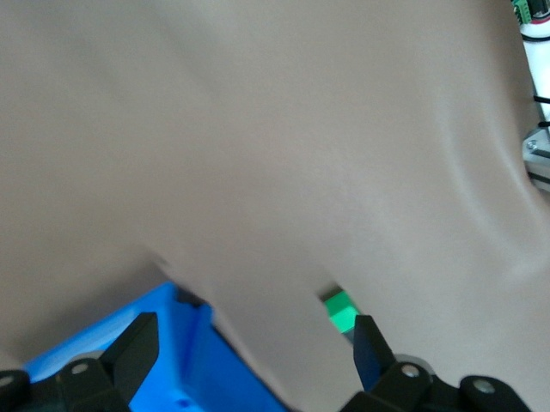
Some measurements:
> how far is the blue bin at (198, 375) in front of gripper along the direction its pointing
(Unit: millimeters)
roughly 171 millimeters
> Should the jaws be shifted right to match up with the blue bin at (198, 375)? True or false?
false
